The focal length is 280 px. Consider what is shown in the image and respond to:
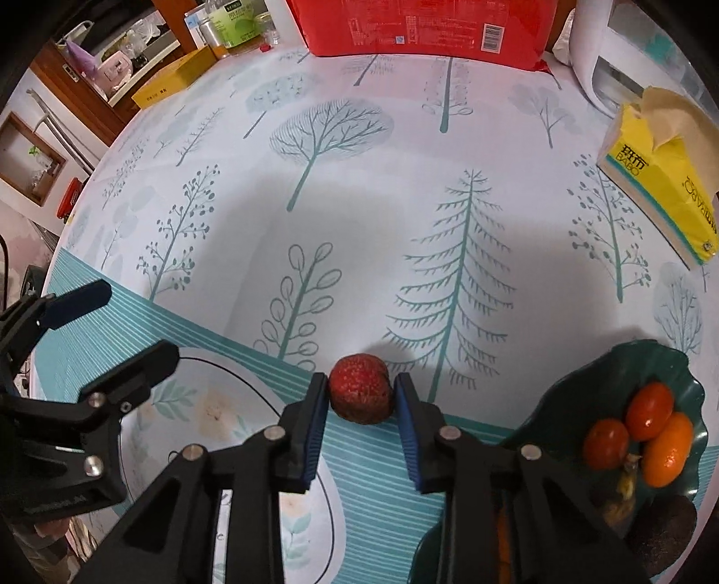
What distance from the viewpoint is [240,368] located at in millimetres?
143

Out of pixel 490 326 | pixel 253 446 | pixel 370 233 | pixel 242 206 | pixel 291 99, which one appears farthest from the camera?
pixel 291 99

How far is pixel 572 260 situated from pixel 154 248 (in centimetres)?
30.9

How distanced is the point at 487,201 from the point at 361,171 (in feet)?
0.270

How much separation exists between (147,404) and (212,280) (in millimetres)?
108

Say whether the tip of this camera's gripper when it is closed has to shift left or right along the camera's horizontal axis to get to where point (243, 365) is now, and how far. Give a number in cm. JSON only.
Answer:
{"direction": "left", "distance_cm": 6.8}

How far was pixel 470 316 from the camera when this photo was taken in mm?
131

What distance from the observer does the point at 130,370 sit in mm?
78

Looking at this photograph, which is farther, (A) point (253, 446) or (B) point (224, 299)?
(B) point (224, 299)

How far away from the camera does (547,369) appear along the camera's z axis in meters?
0.118

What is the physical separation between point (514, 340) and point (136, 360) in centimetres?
17.4

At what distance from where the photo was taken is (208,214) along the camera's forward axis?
17.7 centimetres

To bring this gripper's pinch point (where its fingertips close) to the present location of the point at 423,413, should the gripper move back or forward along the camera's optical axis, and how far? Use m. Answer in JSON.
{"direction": "back", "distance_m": 0.041}

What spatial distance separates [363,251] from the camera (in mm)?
149

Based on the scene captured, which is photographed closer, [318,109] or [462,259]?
[462,259]

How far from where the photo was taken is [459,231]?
0.143 m

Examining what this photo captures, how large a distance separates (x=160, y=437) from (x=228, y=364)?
8.8 cm

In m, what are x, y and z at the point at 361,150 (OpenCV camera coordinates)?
(0.001, -0.110, 0.168)

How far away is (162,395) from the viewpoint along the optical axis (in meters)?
0.148

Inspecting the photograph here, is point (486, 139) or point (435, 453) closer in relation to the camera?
point (435, 453)

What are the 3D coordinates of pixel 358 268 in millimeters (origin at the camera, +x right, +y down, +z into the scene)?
(-1, -22, 147)

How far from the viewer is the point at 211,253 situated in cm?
16.7

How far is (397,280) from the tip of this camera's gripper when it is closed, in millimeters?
56

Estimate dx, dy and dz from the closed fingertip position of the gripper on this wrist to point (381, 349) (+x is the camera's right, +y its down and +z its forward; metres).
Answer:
(0.009, -0.016, 0.005)

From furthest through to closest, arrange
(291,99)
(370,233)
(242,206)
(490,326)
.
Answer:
(291,99) > (242,206) > (370,233) > (490,326)

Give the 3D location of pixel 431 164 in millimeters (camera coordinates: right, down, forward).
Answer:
(46, -95, 157)

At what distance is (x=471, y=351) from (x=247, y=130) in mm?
255
